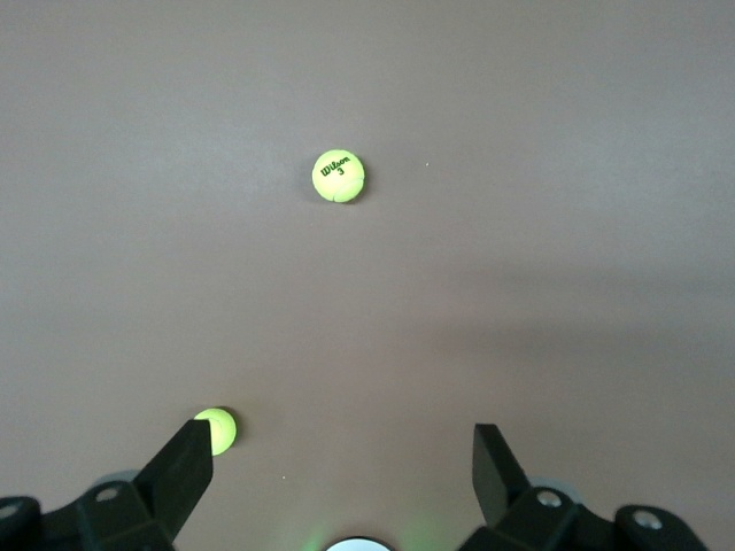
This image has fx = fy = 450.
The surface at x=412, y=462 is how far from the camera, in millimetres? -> Approximately 693mm.
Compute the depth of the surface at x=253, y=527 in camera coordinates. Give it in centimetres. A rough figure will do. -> Estimated at 72cm.
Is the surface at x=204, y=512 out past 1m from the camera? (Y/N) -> N
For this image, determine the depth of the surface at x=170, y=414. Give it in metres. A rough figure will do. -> Roughly 0.70m.
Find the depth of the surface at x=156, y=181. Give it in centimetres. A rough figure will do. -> Roughly 64cm.
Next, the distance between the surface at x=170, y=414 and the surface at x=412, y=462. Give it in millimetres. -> Best guess: 387mm.
